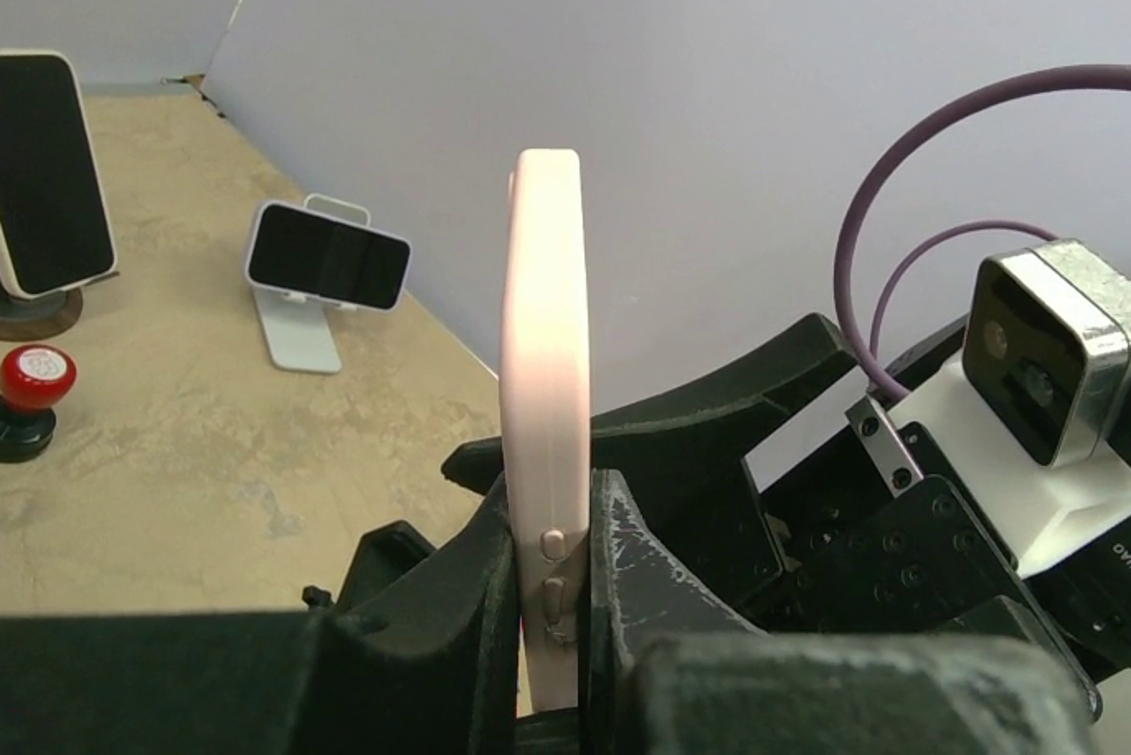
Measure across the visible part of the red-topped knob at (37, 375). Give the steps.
Physical size ≈ 3.9 cm
Endpoints: (37, 344), (37, 410)
Size in pixels = 410 - 344 = 66 px
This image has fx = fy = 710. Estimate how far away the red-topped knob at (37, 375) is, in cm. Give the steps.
Distance = focal length * physical size / size in pixels = 710 * 3.9 / 66 = 42.0 cm
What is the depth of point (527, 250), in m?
0.103
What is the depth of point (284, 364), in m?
0.634
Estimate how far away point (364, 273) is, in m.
0.663
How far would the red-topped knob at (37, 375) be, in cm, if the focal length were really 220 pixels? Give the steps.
Distance = focal length * physical size / size in pixels = 220 * 3.9 / 66 = 13.0 cm
